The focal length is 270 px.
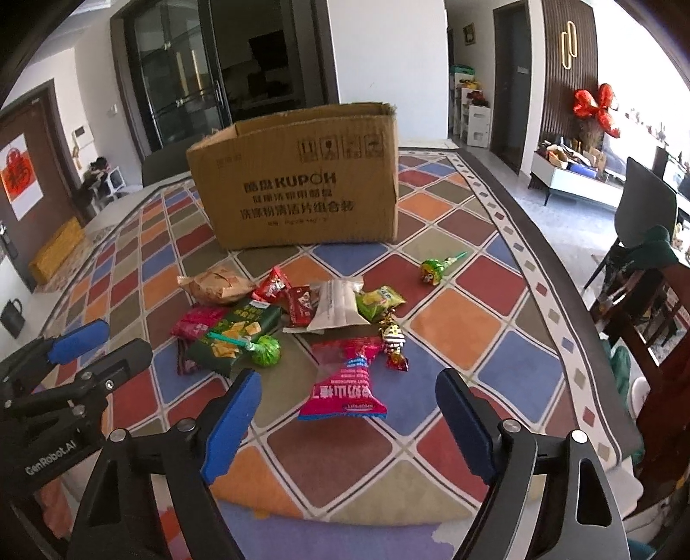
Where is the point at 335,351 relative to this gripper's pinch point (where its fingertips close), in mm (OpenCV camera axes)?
(-11, 4, 62)

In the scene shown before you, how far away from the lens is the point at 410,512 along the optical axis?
120 mm

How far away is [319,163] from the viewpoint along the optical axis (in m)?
0.234

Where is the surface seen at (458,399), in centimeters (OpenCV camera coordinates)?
(4.0, 3.8, 8.7)

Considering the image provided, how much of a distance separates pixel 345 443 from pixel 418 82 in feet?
4.987

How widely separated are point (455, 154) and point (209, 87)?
1594 mm

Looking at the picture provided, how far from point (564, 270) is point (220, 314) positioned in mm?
388

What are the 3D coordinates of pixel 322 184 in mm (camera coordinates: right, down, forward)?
(-27, -114, 251)

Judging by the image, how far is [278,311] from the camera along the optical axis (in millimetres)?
224

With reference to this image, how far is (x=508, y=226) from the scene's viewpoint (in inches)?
12.43

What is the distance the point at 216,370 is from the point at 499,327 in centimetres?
23.9

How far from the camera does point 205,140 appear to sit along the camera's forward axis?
0.252m

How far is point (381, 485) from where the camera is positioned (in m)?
0.135

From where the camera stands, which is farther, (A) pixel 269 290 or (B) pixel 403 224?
(B) pixel 403 224

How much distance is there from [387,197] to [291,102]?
3.305 m

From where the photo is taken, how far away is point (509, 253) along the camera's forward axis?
0.909ft

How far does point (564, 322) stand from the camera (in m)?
0.203

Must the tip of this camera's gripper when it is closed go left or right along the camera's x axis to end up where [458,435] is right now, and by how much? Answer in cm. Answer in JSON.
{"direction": "right", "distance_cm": 3.9}

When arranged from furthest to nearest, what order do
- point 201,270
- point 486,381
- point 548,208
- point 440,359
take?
point 548,208
point 201,270
point 440,359
point 486,381

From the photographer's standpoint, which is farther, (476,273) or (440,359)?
(476,273)

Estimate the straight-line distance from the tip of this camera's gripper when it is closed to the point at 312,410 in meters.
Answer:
0.051

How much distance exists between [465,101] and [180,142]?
3477 millimetres

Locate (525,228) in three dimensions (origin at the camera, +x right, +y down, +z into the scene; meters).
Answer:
(0.250, -0.097, 0.309)

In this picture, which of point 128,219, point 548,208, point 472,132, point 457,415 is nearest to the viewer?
point 457,415

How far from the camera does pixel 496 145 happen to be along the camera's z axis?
257.8 centimetres

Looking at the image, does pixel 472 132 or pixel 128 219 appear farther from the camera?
pixel 472 132

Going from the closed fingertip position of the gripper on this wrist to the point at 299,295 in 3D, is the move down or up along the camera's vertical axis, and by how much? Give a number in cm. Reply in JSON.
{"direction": "up", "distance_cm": 3.7}
